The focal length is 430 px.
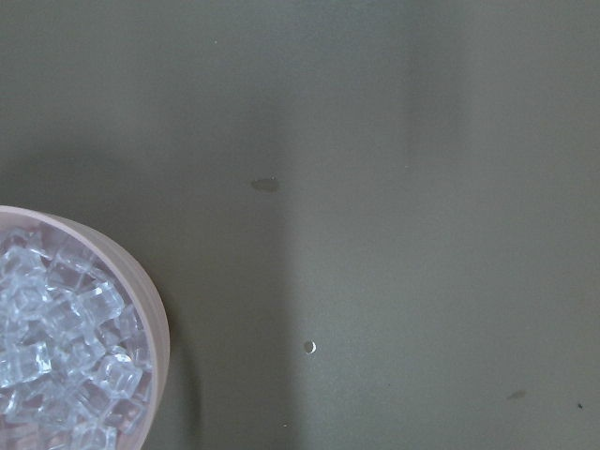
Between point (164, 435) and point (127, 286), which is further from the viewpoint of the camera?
point (164, 435)

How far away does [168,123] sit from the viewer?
0.35m

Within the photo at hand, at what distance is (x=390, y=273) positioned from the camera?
345 mm

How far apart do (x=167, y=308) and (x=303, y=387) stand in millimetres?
130

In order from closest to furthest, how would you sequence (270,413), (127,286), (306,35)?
(127,286), (306,35), (270,413)

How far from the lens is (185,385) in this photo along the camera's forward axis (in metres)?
0.36

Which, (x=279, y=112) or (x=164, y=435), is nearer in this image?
(x=279, y=112)

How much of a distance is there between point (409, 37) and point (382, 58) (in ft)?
0.08

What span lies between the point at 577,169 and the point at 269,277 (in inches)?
9.90

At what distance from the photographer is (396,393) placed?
1.156 feet

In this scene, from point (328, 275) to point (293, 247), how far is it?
0.04 m

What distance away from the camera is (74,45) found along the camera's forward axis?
348 millimetres

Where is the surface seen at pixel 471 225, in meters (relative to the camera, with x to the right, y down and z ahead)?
(0.132, 0.001, 0.337)

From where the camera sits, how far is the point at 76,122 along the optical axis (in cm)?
35.2

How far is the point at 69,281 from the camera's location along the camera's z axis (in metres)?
0.30

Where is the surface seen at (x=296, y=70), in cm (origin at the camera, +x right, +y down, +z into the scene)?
(-0.3, -11.9, 33.7)

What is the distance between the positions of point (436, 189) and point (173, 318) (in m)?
0.24

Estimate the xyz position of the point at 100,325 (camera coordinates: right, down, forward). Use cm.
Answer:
(-14.2, 7.2, 30.7)

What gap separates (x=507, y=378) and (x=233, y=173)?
10.73 inches

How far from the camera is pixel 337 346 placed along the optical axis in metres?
0.35

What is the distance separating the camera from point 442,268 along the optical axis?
1.120ft

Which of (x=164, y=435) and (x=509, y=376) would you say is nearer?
(x=509, y=376)

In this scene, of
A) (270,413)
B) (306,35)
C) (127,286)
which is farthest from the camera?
(270,413)
